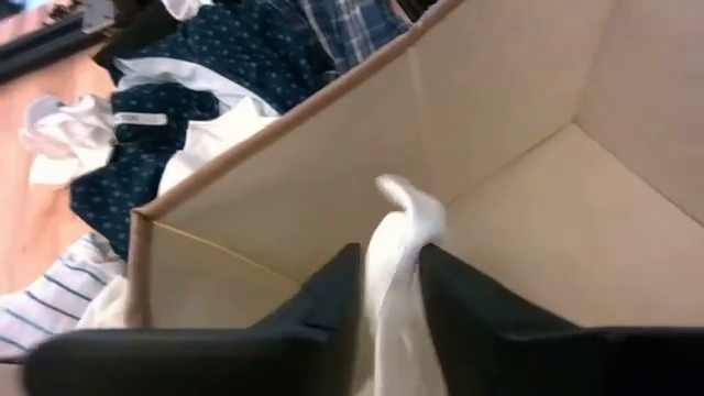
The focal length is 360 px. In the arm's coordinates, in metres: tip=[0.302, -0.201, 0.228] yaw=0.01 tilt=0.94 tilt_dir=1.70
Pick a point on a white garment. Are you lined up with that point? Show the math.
White garment: pixel (411, 227)
Spot straight below the gripper: (388, 263)
Error right in the image: about 0.008 m
Error up in the image: about 0.009 m
Image right, in the arm's axes = (cos(yaw), sin(yaw)) = (cos(0.01), sin(0.01)) = (1.000, 0.010)
Image up, in the arm's axes = (-sin(yaw), cos(yaw)) = (-0.010, 1.000)
Move = error right * image right + error up * image up = 0.008 * (1.000, 0.010) + 0.009 * (-0.010, 1.000) = (0.008, 0.009) m
Goal = tip + move = (0.302, -0.201) + (0.008, 0.009) = (0.310, -0.192) m
Length of the move = sqrt(0.008^2 + 0.009^2) = 0.012 m
Lined up (within 0.02 m)? 0.012 < 0.02, so yes
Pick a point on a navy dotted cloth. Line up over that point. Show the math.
Navy dotted cloth: pixel (116, 188)
Spot straight below the gripper: (388, 263)
Error right in the image: about -0.258 m
Error up in the image: about 0.147 m
Image right, in the arm's axes = (cos(yaw), sin(yaw)) = (cos(0.01), sin(0.01)) = (1.000, 0.010)
Image up, in the arm's axes = (-sin(yaw), cos(yaw)) = (-0.010, 1.000)
Move = error right * image right + error up * image up = -0.258 * (1.000, 0.010) + 0.147 * (-0.010, 1.000) = (-0.259, 0.144) m
Goal = tip + move = (0.302, -0.201) + (-0.259, 0.144) = (0.043, -0.057) m
Length of the move = sqrt((-0.259)^2 + 0.144^2) = 0.296 m
Already lined up (within 0.02 m)? 0.296 >= 0.02, so no
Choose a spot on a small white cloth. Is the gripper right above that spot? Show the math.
Small white cloth: pixel (67, 133)
Spot straight below the gripper: (388, 263)
Error right in the image: about -0.346 m
Error up in the image: about 0.226 m
Image right, in the arm's axes = (cos(yaw), sin(yaw)) = (cos(0.01), sin(0.01)) = (1.000, 0.010)
Image up, in the arm's axes = (-sin(yaw), cos(yaw)) = (-0.010, 1.000)
Move = error right * image right + error up * image up = -0.346 * (1.000, 0.010) + 0.226 * (-0.010, 1.000) = (-0.348, 0.223) m
Goal = tip + move = (0.302, -0.201) + (-0.348, 0.223) = (-0.046, 0.022) m
Length of the move = sqrt((-0.348)^2 + 0.223^2) = 0.413 m
Lined up (within 0.02 m)? 0.413 >= 0.02, so no
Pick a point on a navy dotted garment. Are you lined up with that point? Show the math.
Navy dotted garment: pixel (250, 40)
Spot straight below the gripper: (388, 263)
Error right in the image: about -0.138 m
Error up in the image: about 0.301 m
Image right, in the arm's axes = (cos(yaw), sin(yaw)) = (cos(0.01), sin(0.01)) = (1.000, 0.010)
Image up, in the arm's axes = (-sin(yaw), cos(yaw)) = (-0.010, 1.000)
Move = error right * image right + error up * image up = -0.138 * (1.000, 0.010) + 0.301 * (-0.010, 1.000) = (-0.141, 0.300) m
Goal = tip + move = (0.302, -0.201) + (-0.141, 0.300) = (0.161, 0.099) m
Length of the move = sqrt((-0.141)^2 + 0.300^2) = 0.331 m
Lined up (within 0.02 m)? 0.331 >= 0.02, so no
